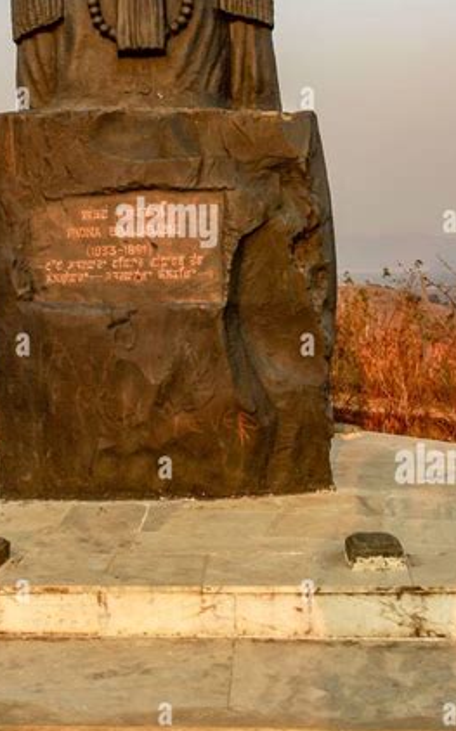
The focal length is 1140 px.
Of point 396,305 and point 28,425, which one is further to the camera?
point 396,305

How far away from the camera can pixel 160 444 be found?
515 cm

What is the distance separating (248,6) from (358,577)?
276 cm

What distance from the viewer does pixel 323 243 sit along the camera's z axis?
5252mm

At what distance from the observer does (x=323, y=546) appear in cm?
452

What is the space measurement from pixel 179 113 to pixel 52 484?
1.77 metres

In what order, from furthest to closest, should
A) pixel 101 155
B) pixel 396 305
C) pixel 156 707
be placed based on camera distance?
pixel 396 305 > pixel 101 155 > pixel 156 707

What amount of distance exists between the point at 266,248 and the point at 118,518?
136cm

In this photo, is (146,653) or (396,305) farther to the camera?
(396,305)

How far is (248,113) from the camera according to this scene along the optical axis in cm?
500

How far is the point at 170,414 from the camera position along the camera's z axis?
511 centimetres

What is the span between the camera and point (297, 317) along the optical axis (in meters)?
5.23

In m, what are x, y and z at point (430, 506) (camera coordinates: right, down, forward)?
(0.87, 0.60, 5.02)

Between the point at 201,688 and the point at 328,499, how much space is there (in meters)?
1.60

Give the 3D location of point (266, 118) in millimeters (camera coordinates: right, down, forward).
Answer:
(171, -1094, 5011)

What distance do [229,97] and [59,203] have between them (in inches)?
40.9

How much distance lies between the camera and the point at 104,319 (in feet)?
16.6

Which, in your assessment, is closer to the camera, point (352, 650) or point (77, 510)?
point (352, 650)

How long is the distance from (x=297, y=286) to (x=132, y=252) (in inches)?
30.1

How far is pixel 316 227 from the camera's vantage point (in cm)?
521

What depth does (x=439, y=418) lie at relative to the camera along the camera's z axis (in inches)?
306

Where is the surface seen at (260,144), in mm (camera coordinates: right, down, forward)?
(148, -980, 5024)

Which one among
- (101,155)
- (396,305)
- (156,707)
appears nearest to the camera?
(156,707)
